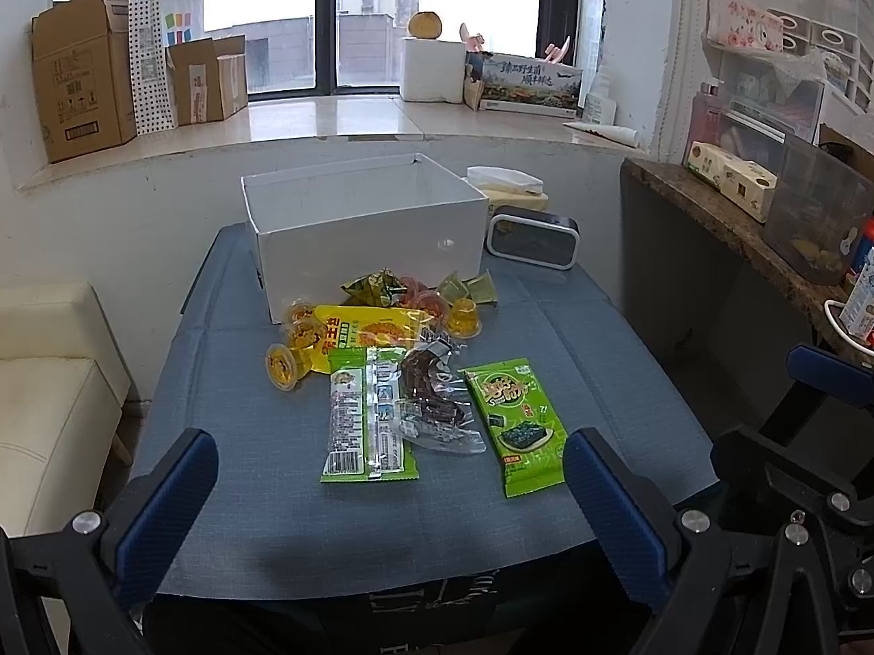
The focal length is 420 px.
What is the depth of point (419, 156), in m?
0.64
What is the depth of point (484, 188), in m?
0.62
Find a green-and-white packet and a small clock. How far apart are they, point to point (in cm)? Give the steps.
Green-and-white packet: pixel (366, 425), depth: about 34.9 cm
Small clock: pixel (531, 240), depth: about 58.5 cm
Difference across the image: about 30.0 cm
Depth difference = 58.5 - 34.9 = 23.6 cm
Total distance = sqrt(difference across the image^2 + depth difference^2) = sqrt(30.0^2 + 23.6^2) = 38.2 cm
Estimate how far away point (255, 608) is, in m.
0.25
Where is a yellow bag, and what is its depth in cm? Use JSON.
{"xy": [369, 339], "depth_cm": 42.9}
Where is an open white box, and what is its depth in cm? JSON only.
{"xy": [363, 232], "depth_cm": 45.6}
